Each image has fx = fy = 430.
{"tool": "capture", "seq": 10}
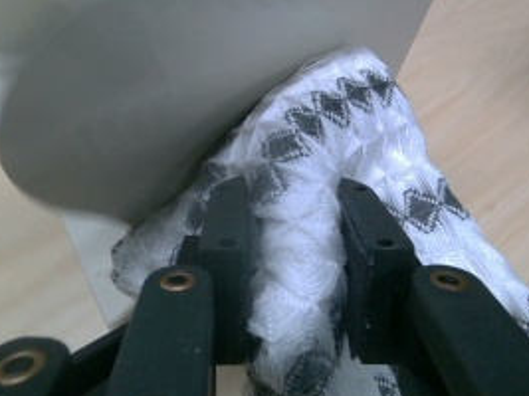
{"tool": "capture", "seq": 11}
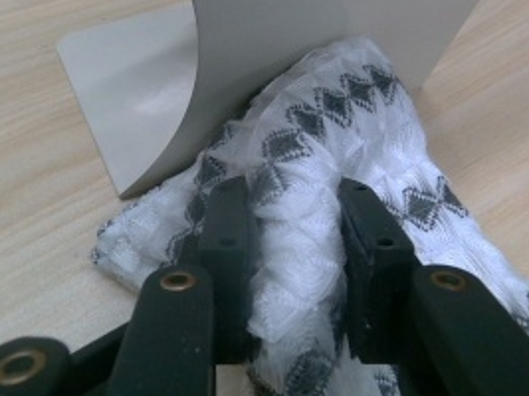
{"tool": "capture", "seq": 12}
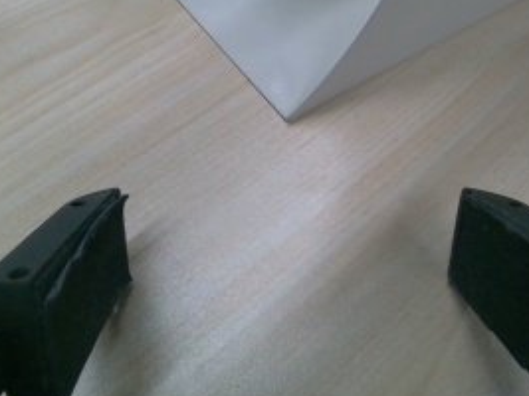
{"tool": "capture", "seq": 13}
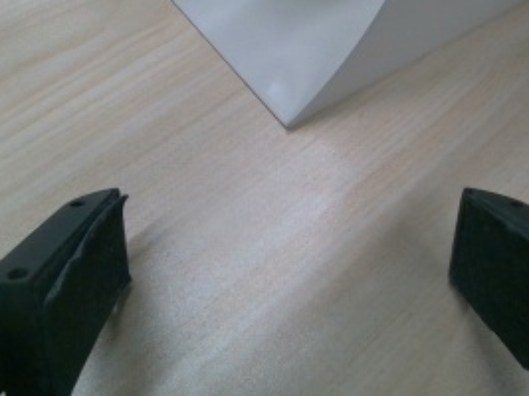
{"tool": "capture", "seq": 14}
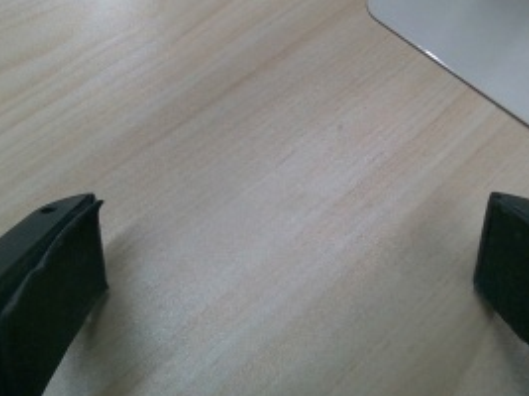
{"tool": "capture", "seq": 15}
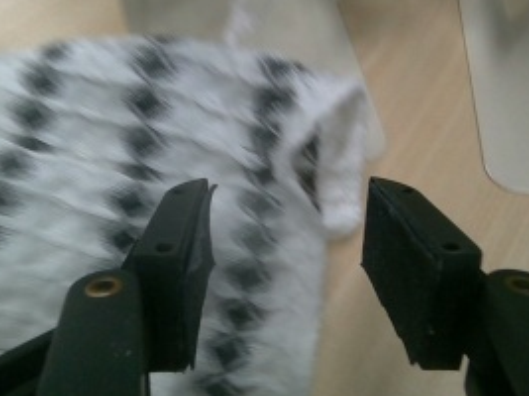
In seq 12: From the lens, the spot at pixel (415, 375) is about 9.7 cm away.
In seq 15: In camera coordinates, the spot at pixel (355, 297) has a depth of 13.5 cm.
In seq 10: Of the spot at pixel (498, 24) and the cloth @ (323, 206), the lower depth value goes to the cloth @ (323, 206).
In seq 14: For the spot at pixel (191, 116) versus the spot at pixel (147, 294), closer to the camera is the spot at pixel (147, 294).
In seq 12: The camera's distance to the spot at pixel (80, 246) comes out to 7.0 cm.
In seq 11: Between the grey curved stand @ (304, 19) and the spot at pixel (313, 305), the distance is 8.1 cm.
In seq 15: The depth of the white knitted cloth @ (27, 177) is 14.0 cm.
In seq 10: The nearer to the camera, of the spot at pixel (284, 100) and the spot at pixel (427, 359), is the spot at pixel (427, 359).
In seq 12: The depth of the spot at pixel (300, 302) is 10.3 cm.
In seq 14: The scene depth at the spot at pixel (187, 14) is 14.1 cm.
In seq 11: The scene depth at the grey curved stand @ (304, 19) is 12.1 cm.
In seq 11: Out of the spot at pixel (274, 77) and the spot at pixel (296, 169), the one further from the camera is the spot at pixel (274, 77).
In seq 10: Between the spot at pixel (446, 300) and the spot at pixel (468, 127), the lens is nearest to the spot at pixel (446, 300).
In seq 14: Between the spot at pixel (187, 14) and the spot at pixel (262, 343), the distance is 10.7 cm.
